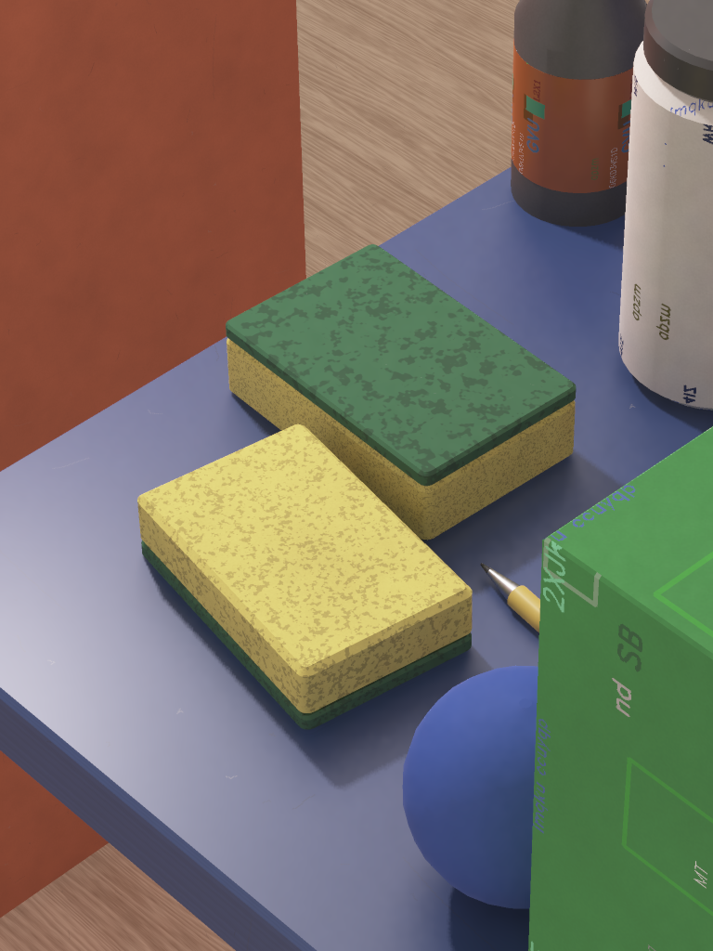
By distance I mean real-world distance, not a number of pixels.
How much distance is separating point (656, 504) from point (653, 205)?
0.949ft

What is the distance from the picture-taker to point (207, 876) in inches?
33.27

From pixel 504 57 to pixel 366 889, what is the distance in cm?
161.7

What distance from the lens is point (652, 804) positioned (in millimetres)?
675

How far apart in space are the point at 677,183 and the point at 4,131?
1.853 feet

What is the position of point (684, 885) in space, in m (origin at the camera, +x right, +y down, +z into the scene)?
(0.075, 0.094, 0.681)

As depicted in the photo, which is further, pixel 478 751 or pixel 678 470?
pixel 478 751

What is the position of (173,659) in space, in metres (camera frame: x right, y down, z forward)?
(-0.056, 0.056, 0.904)

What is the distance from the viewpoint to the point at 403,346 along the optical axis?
0.965 meters

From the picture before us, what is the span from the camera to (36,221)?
1.462 metres

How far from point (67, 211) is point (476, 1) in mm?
1033

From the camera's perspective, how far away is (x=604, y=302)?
3.375 feet

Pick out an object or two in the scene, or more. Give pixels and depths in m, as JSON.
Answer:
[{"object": "sponge", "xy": [305, 575], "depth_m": 0.894}]

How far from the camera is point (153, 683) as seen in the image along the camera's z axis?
896 mm

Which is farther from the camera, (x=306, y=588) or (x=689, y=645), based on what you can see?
(x=306, y=588)

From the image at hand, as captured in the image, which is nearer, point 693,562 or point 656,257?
point 693,562

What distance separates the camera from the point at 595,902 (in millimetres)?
716

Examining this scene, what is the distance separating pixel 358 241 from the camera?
7.244 feet
